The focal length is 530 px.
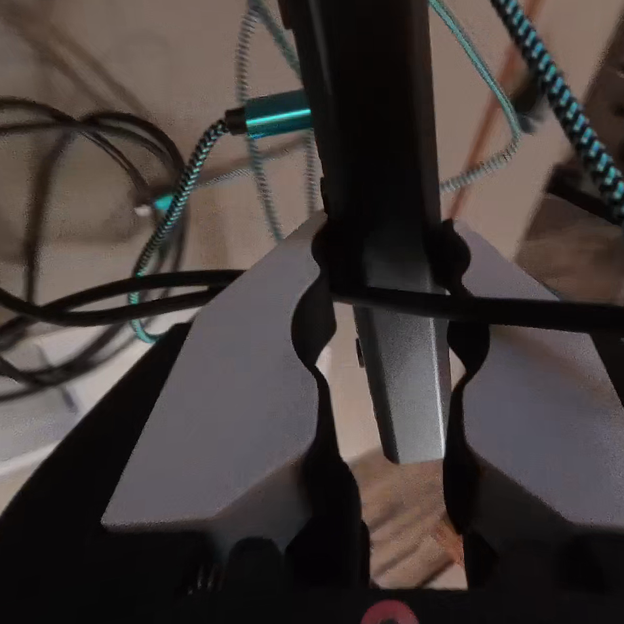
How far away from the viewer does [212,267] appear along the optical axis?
1.291 ft

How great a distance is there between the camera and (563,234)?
2.41m

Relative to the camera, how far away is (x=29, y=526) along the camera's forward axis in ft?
0.24

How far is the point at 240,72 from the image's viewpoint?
1.037 feet

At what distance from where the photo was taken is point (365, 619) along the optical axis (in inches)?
2.13

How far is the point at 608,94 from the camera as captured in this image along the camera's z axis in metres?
1.95

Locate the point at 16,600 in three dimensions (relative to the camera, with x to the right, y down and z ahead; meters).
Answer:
(-0.030, 0.030, 0.065)

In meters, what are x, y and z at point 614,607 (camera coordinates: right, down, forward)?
(0.030, 0.029, 0.050)

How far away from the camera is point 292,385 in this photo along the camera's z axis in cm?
8.5

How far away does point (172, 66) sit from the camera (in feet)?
0.98

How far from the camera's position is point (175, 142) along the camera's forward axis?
0.33 m
